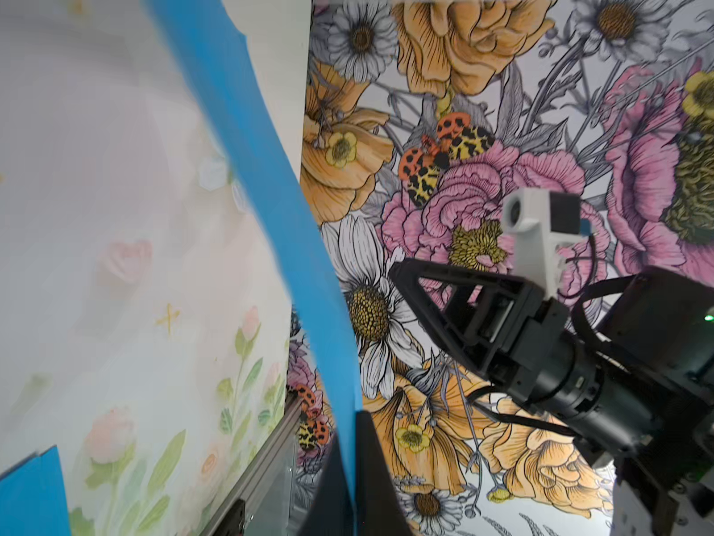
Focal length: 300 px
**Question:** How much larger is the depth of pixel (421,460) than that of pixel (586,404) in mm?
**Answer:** approximately 401 millimeters

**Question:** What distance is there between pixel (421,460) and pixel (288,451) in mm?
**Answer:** approximately 274 millimeters

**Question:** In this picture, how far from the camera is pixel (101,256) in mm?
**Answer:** approximately 203 millimeters

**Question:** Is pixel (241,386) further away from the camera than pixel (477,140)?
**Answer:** no

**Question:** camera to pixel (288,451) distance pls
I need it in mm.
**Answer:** approximately 633 millimeters

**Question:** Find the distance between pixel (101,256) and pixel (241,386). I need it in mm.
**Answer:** approximately 263 millimeters

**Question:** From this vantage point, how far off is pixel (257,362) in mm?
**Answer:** approximately 446 millimeters

